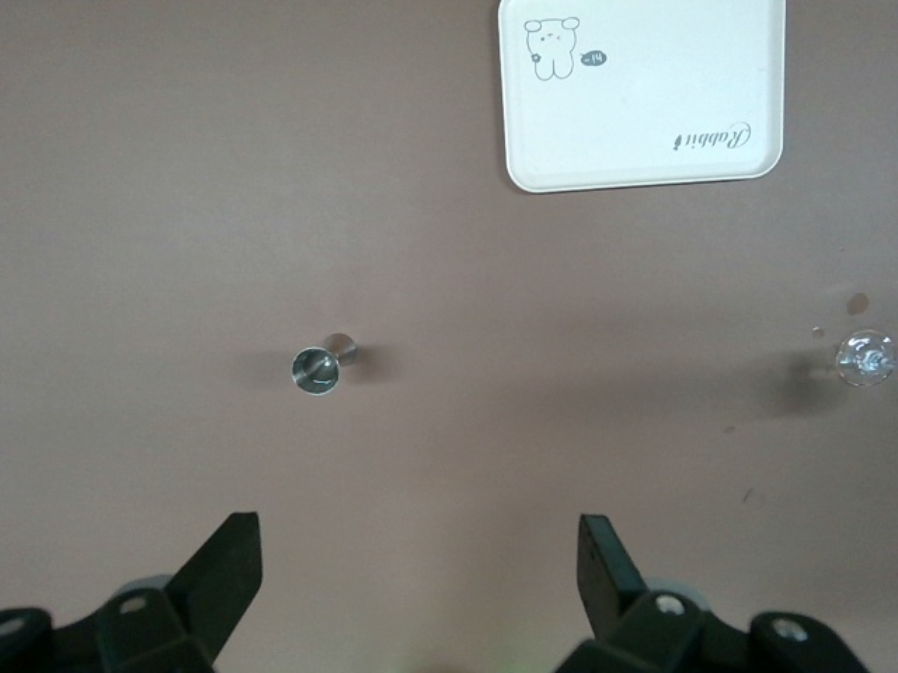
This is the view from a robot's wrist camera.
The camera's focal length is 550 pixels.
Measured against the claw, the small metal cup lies left.
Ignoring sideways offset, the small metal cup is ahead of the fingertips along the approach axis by 37.5 centimetres.
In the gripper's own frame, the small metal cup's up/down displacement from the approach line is 0.7 centimetres up.
